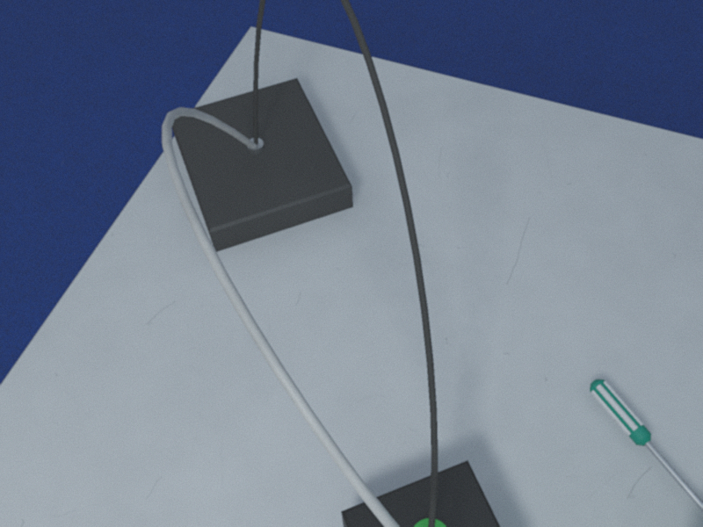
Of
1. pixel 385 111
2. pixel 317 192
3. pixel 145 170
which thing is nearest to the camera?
pixel 385 111

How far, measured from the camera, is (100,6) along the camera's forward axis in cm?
178.7

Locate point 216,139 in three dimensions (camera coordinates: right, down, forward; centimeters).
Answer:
(-10.8, -10.0, 60.5)

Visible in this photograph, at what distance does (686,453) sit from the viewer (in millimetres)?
484

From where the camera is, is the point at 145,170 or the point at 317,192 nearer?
the point at 317,192

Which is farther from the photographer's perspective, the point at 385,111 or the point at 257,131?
the point at 257,131

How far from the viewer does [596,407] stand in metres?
0.502

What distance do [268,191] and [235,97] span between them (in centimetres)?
10.5

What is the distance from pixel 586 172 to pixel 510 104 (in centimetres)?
9.5

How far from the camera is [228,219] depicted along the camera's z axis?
56.1 cm

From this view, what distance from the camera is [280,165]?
588 mm

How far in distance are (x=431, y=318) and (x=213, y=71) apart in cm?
125.4

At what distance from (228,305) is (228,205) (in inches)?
2.99

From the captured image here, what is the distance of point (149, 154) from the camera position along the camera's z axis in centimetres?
152.6

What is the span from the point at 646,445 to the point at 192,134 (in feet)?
1.329

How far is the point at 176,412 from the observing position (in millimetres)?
509

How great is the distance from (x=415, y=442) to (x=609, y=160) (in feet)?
0.959

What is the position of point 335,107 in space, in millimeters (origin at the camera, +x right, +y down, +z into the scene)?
(-14, -137, 662)

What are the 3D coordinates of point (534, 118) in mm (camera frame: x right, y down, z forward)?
(157, -125, 648)

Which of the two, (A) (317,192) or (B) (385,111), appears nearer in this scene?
(B) (385,111)

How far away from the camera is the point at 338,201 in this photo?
1.919 feet

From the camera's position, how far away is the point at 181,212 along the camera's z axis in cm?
60.3

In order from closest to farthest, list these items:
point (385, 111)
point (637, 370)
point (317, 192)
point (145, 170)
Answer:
point (385, 111), point (637, 370), point (317, 192), point (145, 170)
